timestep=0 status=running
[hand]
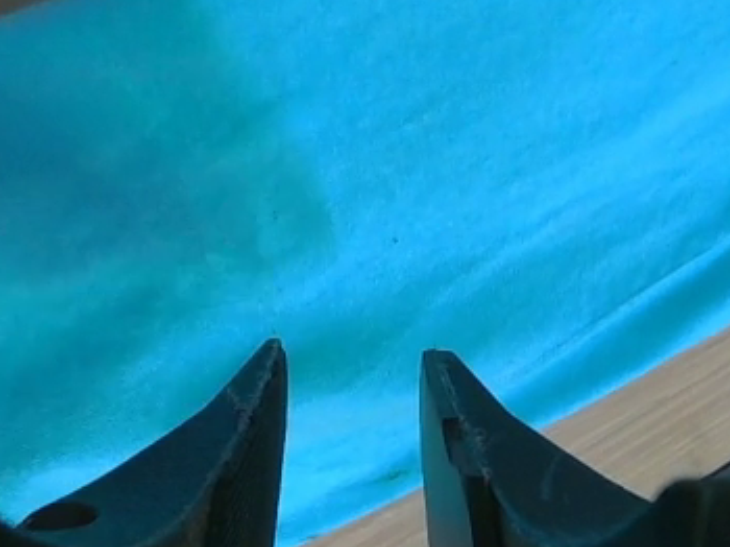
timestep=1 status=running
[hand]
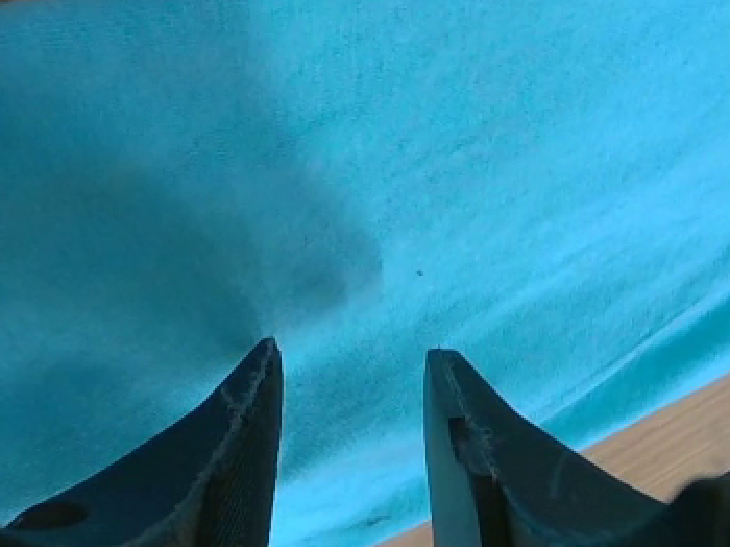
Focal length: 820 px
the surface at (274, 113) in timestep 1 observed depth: 12.2 centimetres
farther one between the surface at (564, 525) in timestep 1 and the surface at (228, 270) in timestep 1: The surface at (228, 270) in timestep 1
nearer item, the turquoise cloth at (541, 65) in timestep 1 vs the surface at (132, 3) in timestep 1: The surface at (132, 3) in timestep 1
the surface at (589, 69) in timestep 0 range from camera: 17.0 centimetres
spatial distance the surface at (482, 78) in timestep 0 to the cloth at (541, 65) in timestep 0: 1.4 centimetres
